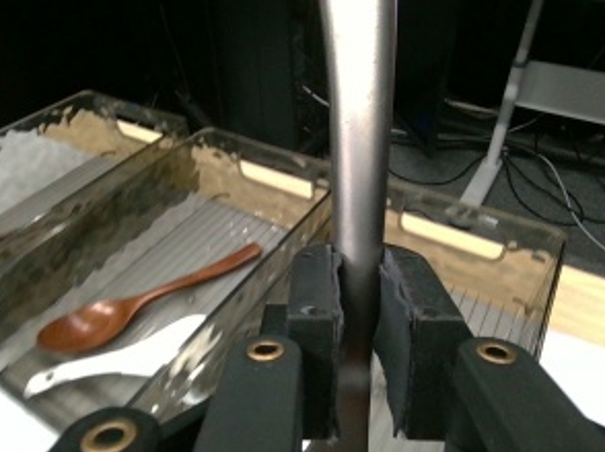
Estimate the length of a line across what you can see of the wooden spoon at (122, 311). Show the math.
Real size ≈ 18.1 cm
Opposite edges: (44, 348), (261, 248)
Size in pixels = √((261 − 44)² + (348 − 248)²) = 239 px
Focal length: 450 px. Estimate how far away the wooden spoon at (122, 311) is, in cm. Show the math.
Distance from the camera = focal length × real size ÷ size in pixels = 450 × 18.1 ÷ 239 = 34.1 cm
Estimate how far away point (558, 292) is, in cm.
38.4
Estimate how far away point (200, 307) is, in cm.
35.9
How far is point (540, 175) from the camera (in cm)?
158.3
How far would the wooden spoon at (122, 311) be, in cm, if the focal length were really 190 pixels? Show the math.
Distance from the camera = focal length × real size ÷ size in pixels = 190 × 18.1 ÷ 239 = 14.4 cm
